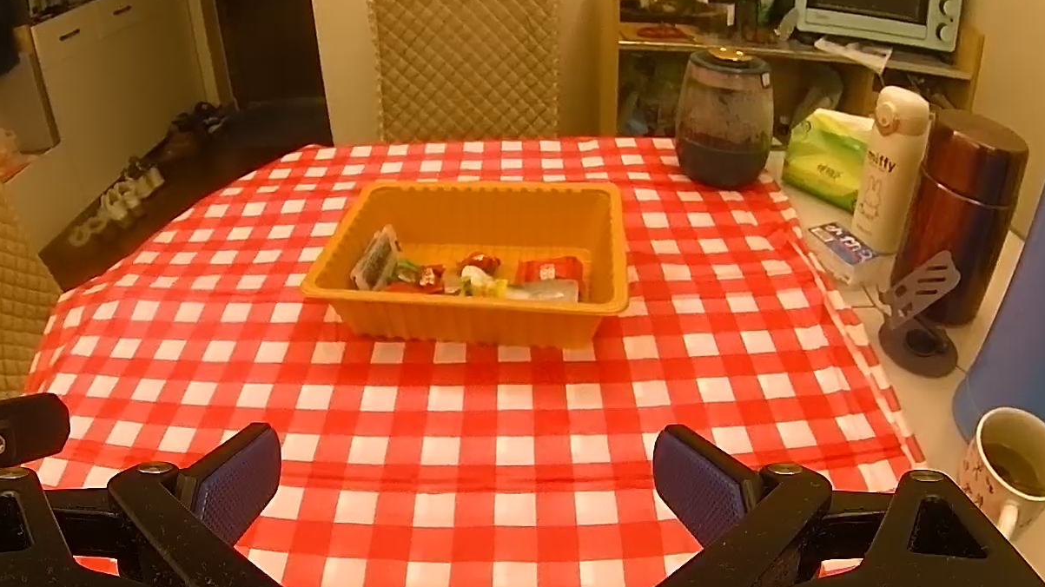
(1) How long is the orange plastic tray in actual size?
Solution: 10.9 in
